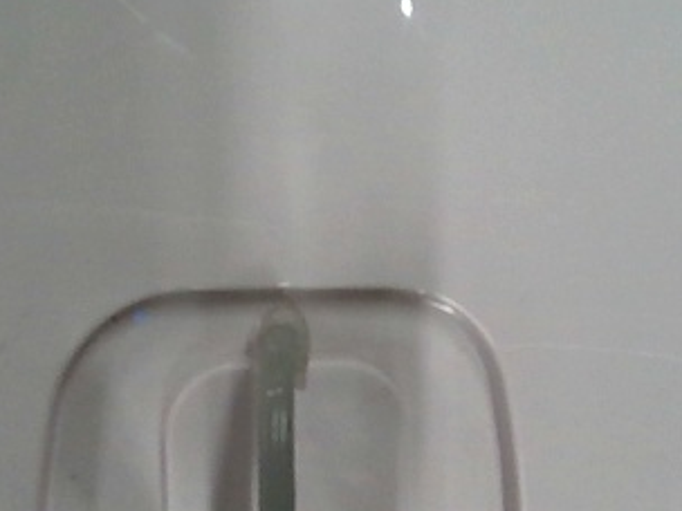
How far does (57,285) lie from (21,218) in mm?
13

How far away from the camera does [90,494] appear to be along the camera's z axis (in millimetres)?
154

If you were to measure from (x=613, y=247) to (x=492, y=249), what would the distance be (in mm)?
25

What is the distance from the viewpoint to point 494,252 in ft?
0.548

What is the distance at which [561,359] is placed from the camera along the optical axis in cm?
17.0

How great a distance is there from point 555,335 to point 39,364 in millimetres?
97

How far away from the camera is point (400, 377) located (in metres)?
0.165

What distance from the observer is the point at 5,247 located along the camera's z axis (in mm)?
151

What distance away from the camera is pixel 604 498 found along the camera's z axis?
17.2cm

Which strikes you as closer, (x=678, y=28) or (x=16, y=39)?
(x=16, y=39)

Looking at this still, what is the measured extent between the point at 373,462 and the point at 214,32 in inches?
3.31

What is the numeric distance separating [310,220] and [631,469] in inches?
3.26

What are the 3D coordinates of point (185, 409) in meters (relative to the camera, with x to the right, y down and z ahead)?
(-0.029, 0.028, 0.158)

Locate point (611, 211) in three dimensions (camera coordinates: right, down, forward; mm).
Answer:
(53, -8, 171)

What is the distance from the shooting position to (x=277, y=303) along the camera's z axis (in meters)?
0.160

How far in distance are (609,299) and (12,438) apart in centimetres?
11.5

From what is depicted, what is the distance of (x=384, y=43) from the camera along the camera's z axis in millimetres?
162

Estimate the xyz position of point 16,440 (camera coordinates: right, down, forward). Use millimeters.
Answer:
(-57, 33, 151)

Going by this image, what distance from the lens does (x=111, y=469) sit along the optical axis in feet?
0.508
